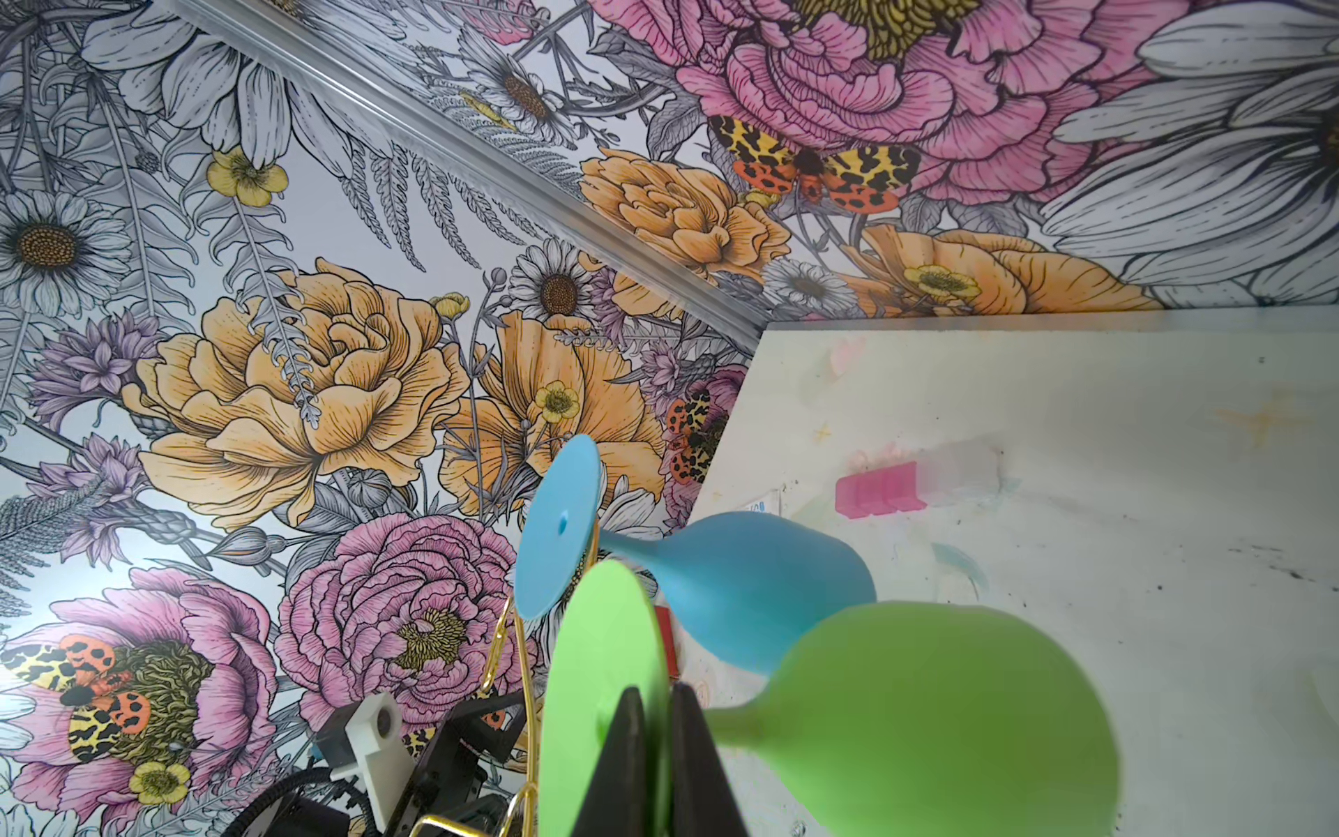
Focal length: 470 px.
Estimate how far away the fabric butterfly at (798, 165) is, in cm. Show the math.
True size ≈ 13.6 cm
Edges: (734, 155), (905, 183)
Size in pixels = √((905 − 734)² + (183 − 155)²) = 173 px
Depth = focal length × true size / size in pixels = 470 × 13.6 / 173 = 36.9 cm
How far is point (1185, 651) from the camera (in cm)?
26.3
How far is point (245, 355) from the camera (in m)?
0.546
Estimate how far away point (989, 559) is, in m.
0.360
